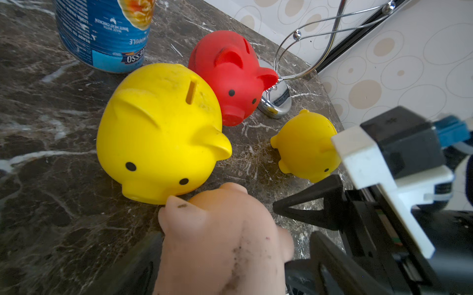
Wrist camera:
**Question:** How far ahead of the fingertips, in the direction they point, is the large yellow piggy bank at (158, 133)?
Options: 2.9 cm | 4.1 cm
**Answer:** 4.1 cm

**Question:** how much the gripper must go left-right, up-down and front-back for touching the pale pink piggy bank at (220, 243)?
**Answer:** 1.0 cm left, then 1.5 cm down, then 0.9 cm forward

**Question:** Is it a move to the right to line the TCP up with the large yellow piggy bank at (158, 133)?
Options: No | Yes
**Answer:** No

